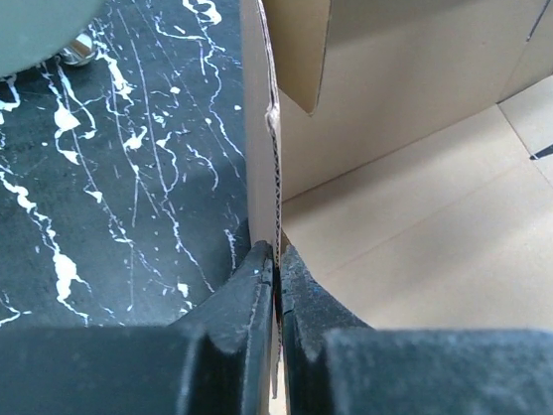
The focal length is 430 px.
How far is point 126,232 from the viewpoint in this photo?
0.27m

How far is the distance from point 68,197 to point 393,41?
8.64 inches

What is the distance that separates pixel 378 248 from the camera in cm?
30.0

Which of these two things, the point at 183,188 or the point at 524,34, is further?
the point at 524,34

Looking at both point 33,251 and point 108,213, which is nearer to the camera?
point 33,251

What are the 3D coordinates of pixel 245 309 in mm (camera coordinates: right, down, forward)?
(-6, 21, 89)

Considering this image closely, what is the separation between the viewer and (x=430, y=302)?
0.29 metres

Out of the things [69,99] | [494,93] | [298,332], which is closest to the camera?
[298,332]

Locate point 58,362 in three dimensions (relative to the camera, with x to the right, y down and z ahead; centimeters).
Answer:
(-1.6, 1.2, 3.2)

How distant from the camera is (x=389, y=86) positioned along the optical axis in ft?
0.90

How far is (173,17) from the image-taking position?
35.6cm

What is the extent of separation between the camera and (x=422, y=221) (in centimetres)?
31.7

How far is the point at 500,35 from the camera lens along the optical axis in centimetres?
30.5

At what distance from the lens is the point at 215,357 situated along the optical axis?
41 millimetres

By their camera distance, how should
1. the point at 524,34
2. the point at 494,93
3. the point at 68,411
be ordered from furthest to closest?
the point at 494,93 → the point at 524,34 → the point at 68,411

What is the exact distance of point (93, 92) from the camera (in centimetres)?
30.7

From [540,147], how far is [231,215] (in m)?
0.29

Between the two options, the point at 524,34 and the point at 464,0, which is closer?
the point at 464,0

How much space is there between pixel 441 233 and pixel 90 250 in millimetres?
241

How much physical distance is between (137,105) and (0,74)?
85 millimetres

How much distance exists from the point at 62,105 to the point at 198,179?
0.353ft

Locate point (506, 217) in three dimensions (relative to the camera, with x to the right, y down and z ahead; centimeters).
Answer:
(18.3, 0.8, 33.7)

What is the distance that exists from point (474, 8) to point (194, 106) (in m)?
0.20
